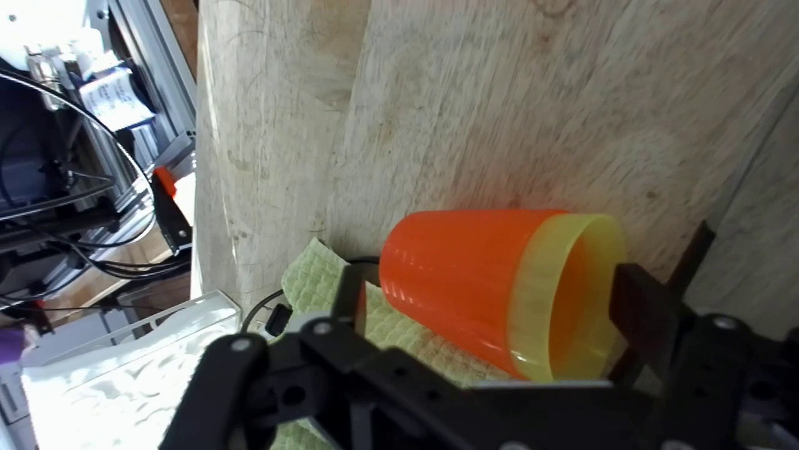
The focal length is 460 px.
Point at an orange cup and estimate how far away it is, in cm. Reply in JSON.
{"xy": [497, 275], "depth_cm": 17.5}
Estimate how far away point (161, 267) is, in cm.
77.9
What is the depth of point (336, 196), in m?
0.319
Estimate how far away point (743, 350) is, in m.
0.104
